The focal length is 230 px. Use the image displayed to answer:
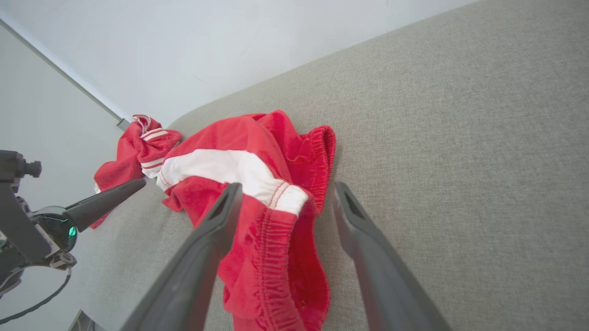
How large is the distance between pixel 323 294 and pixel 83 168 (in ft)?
3.461

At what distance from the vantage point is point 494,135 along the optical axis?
6.06 inches

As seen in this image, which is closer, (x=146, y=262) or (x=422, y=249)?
(x=422, y=249)

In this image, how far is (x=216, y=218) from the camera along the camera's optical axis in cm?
8.3

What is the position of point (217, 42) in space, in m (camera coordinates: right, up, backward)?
(-0.204, 0.330, -0.602)

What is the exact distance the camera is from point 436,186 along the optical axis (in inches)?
6.09

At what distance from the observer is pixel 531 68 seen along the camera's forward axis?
0.169m

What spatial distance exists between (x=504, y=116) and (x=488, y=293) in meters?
0.123

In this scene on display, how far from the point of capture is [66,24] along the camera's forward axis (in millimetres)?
684

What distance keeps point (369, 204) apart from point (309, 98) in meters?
0.178

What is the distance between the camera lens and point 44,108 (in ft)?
2.459

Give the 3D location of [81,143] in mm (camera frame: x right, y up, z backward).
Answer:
(-803, 78, -826)

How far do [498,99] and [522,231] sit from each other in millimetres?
103

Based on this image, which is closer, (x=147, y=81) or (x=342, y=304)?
(x=342, y=304)

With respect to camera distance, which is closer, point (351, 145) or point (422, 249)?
point (422, 249)

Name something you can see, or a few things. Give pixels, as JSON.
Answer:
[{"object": "elastic waistband", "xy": [280, 198]}]

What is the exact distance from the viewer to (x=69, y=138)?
799 mm

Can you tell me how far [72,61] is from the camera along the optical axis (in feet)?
2.674
